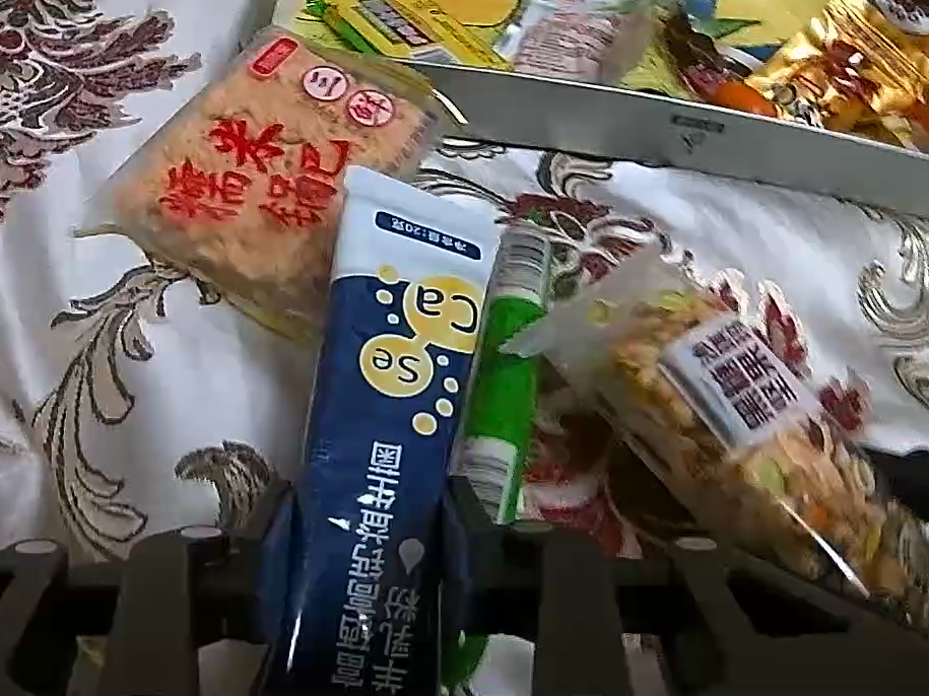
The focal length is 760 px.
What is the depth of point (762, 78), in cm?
29.9
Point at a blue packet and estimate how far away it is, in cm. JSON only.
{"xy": [412, 259], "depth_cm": 17.1}
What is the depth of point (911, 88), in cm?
26.8
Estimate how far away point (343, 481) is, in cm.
14.0
